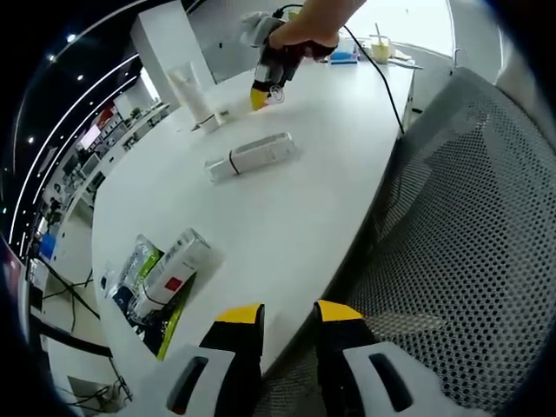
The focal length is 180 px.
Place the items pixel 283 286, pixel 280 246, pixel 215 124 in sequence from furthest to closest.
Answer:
pixel 215 124
pixel 280 246
pixel 283 286

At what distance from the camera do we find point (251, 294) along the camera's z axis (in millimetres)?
143

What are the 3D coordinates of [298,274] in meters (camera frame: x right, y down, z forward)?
(0.010, 0.045, 0.144)

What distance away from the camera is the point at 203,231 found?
0.640ft

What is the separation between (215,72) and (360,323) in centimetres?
398.1

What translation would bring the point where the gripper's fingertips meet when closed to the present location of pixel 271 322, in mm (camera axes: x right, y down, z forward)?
(-9, 29, 2)

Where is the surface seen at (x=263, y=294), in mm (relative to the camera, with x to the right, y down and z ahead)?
(-18, 62, 141)

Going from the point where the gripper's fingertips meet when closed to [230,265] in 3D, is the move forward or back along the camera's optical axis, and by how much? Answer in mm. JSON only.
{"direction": "forward", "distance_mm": 39}

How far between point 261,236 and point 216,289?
0.066 meters

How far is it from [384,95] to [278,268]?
444mm

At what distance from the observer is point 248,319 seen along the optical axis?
3.49 inches

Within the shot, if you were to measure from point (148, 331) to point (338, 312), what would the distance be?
202mm

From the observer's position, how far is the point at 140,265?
18.6 centimetres

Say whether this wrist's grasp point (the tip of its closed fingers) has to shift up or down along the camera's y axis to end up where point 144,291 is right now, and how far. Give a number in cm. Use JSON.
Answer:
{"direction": "down", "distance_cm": 2.0}

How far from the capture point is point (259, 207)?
0.195 meters

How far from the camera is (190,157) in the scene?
0.315 metres

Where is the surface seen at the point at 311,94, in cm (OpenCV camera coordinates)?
(6.2, -30.6, 37.0)

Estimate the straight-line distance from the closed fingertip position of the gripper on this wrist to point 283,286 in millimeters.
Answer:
17

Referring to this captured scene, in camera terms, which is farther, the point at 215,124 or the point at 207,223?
the point at 215,124

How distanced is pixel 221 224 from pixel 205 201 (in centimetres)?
5.3

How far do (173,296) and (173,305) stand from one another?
0.011 meters

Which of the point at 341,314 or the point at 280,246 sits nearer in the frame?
the point at 341,314

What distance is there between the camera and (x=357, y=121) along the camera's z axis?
25.6 cm

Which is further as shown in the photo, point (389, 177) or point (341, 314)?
point (389, 177)

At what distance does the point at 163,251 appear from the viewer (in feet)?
0.635

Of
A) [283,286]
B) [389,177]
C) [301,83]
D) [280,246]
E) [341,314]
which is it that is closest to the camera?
[341,314]

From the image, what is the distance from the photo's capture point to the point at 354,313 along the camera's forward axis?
8.8 cm
